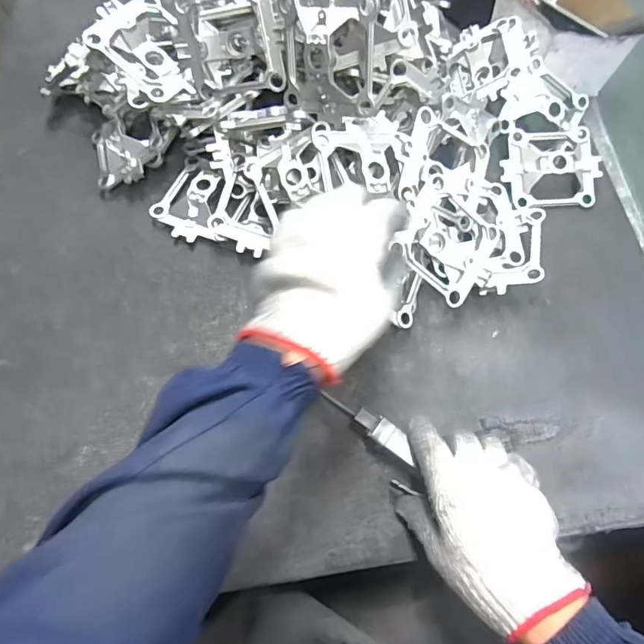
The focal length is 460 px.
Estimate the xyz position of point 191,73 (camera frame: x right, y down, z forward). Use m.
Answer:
(-0.137, -0.268, 0.513)

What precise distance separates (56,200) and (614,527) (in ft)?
2.231

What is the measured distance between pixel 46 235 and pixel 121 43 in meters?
0.223

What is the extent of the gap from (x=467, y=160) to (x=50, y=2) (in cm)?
64.2

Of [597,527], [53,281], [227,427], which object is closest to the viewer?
[227,427]

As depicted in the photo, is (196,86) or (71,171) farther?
(71,171)

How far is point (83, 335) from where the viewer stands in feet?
1.660

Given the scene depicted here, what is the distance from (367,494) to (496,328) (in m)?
0.219

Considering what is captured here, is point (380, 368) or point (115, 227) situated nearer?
point (380, 368)

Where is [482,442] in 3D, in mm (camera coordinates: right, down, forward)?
(139, 102, 384)

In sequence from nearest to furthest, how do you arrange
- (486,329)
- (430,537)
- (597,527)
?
(430,537) → (597,527) → (486,329)

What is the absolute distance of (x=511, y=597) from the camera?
301 millimetres

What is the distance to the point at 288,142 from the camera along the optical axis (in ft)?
1.539

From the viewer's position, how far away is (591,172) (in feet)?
1.722

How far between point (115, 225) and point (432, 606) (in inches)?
20.44

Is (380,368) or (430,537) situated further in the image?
(380,368)

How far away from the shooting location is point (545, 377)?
460 millimetres

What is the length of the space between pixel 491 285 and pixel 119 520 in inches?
15.18

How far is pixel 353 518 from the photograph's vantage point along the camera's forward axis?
417mm

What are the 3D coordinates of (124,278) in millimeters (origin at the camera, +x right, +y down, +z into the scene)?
(-211, -48, 528)

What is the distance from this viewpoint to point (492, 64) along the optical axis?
0.591 m

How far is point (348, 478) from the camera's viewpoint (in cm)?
43.2

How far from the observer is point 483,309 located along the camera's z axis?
48.9 centimetres
